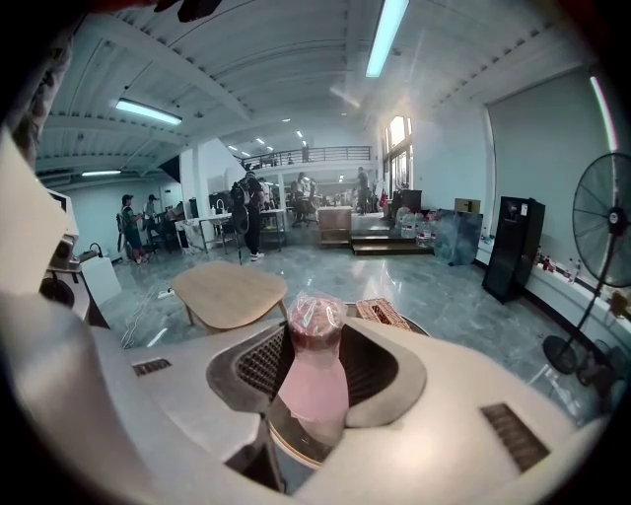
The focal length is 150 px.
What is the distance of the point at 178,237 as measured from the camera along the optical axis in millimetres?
3086

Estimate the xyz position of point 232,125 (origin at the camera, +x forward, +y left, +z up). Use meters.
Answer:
(2.672, 1.995, 2.842)

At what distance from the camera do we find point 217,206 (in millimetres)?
3043

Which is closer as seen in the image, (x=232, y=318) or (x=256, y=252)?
(x=232, y=318)

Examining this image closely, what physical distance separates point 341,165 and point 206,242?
15.622ft

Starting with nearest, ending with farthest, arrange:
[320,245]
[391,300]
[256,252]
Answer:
[391,300], [256,252], [320,245]

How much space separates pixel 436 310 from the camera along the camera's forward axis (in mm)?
1181

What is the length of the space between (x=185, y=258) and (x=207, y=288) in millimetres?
3075

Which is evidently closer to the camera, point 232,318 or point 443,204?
point 232,318

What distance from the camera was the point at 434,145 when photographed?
2.685 metres

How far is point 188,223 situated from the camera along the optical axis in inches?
120.64

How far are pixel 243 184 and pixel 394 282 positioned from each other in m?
2.874

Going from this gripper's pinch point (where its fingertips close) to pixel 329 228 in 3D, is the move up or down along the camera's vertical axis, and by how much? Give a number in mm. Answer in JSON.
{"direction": "up", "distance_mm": 424}

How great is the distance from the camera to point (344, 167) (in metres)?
4.784

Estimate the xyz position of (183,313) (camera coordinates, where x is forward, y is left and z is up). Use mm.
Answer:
(1240, 1461, -736)

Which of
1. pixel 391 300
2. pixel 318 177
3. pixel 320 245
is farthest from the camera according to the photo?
pixel 318 177

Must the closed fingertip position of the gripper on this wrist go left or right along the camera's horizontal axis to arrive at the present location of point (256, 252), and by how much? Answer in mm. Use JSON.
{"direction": "left", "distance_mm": 1132}

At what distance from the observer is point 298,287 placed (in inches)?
70.09

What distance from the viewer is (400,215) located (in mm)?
3134

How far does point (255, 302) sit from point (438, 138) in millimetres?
4606

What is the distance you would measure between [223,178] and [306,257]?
167.63 inches

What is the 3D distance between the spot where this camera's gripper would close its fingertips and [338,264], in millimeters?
2280

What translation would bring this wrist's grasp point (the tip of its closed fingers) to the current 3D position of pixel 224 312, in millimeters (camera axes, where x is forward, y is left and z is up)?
(546, 463, -282)

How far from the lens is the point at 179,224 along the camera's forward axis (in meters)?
2.986

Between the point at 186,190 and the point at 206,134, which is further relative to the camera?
the point at 186,190

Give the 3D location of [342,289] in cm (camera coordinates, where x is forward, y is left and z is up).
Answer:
(169.1, -30.0, -50.4)

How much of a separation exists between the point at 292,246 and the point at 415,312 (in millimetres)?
2738
